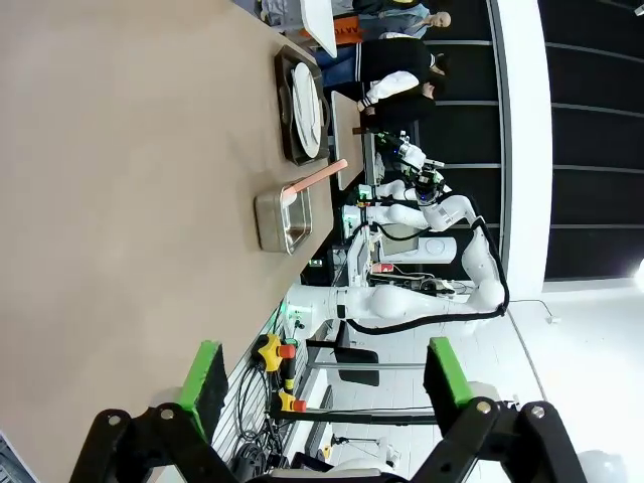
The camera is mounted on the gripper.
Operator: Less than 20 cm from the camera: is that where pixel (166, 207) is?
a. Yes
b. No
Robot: b
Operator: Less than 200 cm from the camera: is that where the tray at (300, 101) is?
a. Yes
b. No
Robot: a
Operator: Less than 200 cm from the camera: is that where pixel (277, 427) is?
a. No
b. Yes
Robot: b
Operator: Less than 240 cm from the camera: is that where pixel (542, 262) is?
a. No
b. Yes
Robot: a
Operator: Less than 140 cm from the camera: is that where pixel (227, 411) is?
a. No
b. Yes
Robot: b
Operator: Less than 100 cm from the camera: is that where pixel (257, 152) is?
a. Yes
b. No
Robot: a
